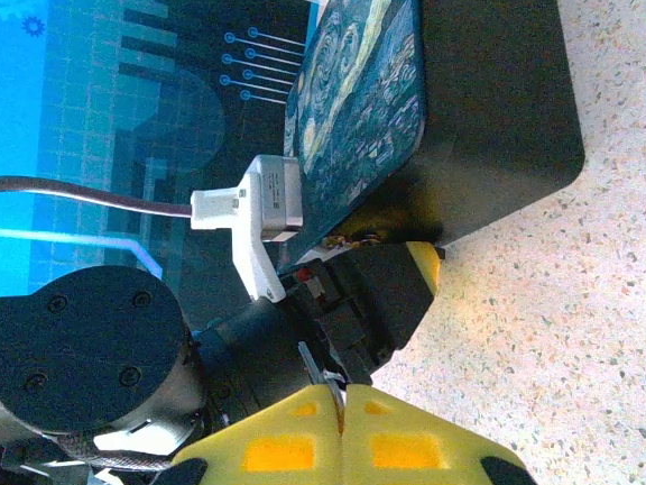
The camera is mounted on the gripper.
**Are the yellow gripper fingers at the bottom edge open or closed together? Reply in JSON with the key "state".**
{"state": "closed together"}

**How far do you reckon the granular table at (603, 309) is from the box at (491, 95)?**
~99 millimetres.

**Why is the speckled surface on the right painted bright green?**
It isn't green; the speckled surface is a pale, whitish-beige colour with small darker flecks.

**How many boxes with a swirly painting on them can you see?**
There is one box with a swirly painting on it.

